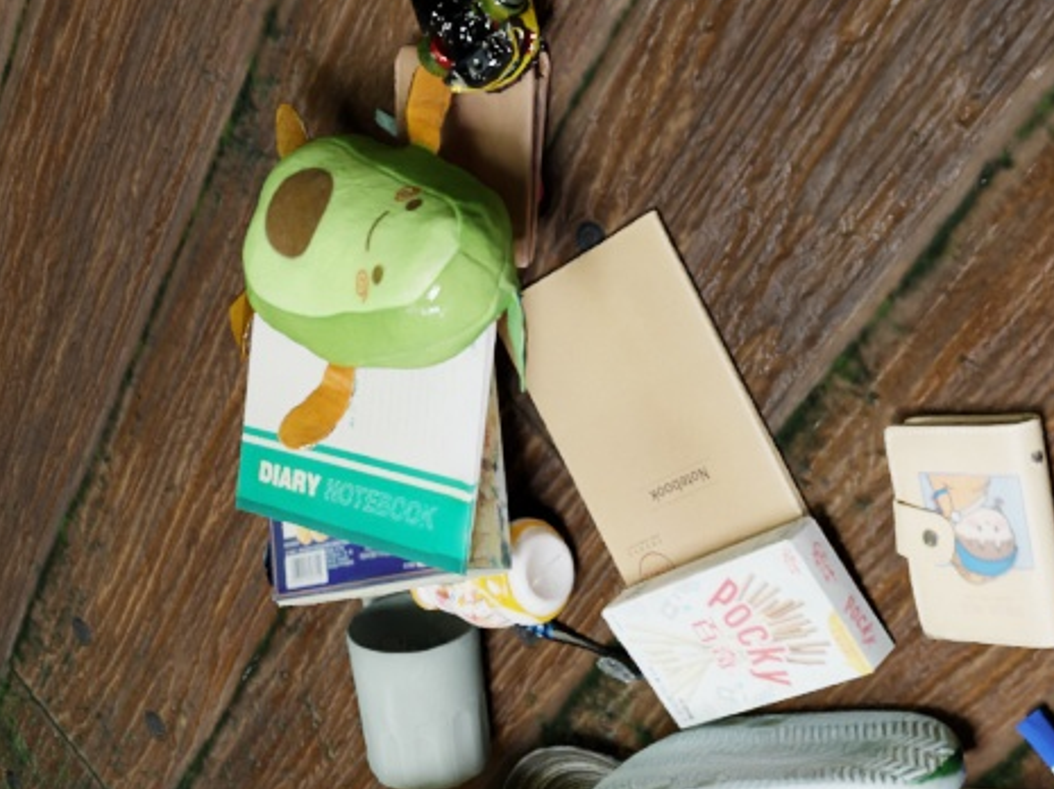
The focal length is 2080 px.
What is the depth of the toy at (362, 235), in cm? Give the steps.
Edges: (414, 67), (526, 368)
True size: about 17.3 cm
Size in the image = sqrt((526 - 414)^2 + (368 - 67)^2) = 321 px
Depth = focal length * true size / size in the image = 2080 * 17.3 / 321 = 112.1 cm
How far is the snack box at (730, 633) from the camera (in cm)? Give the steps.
Edges: (640, 672), (859, 586)
True size: about 12.9 cm
Size in the image = sqrt((859 - 640)^2 + (672 - 586)^2) = 235 px
Depth = focal length * true size / size in the image = 2080 * 12.9 / 235 = 114.2 cm
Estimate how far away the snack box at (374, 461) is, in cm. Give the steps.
Edges: (284, 335), (284, 606)
True size: about 16.1 cm
Size in the image = 606 - 335 = 271 px
Depth = focal length * true size / size in the image = 2080 * 16.1 / 271 = 123.6 cm
